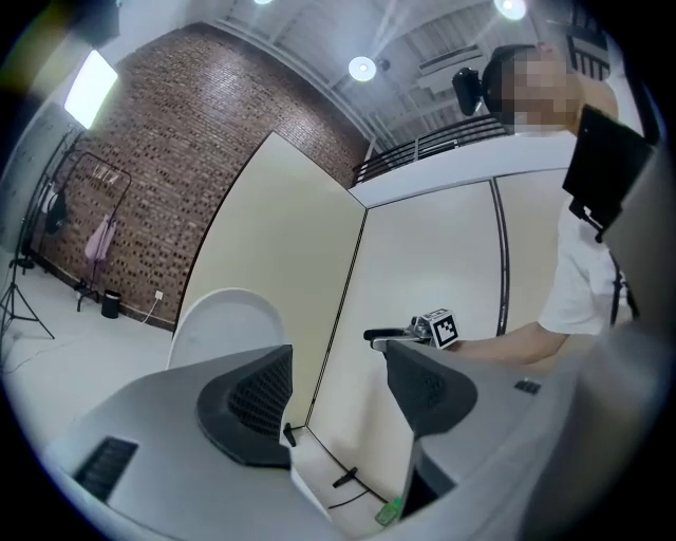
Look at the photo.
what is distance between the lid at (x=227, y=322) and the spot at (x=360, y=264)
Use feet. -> 2.7 ft
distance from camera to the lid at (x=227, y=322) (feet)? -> 1.3 ft
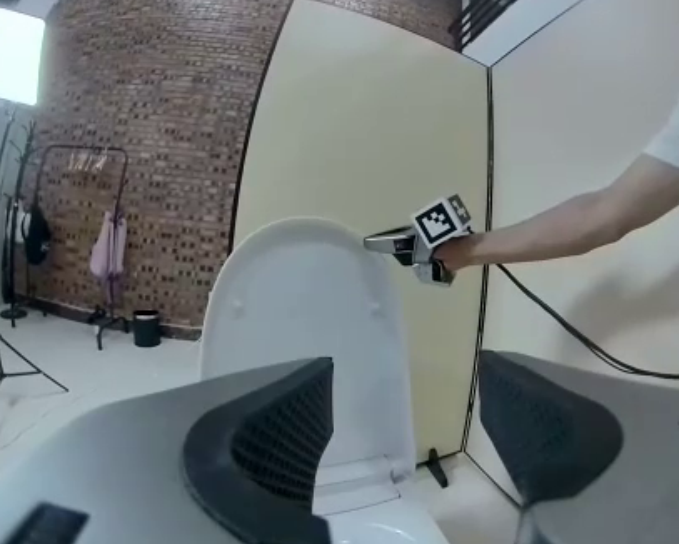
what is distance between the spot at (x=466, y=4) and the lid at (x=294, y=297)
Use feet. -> 14.1 ft
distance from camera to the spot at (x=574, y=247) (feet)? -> 0.9 ft
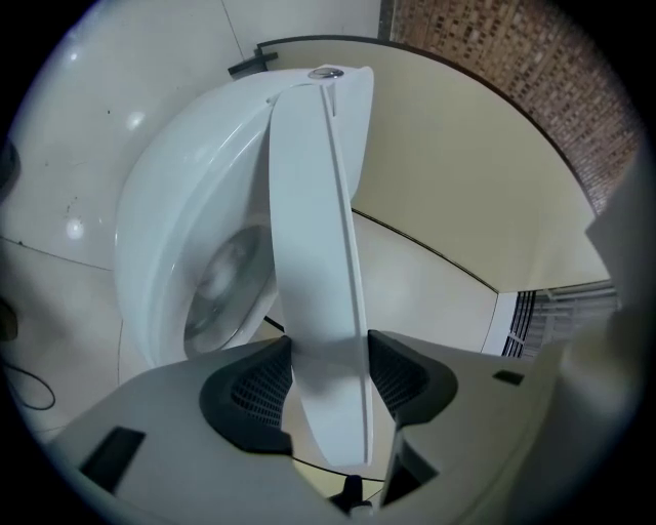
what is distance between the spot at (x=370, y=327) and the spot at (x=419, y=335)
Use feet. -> 1.1 ft
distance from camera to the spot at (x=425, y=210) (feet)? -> 2.2 ft
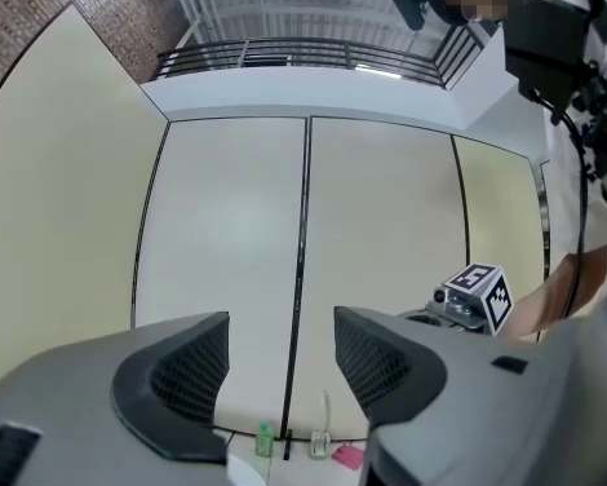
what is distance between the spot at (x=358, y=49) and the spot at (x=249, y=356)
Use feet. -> 11.5 ft
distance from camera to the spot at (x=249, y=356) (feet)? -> 2.8 ft
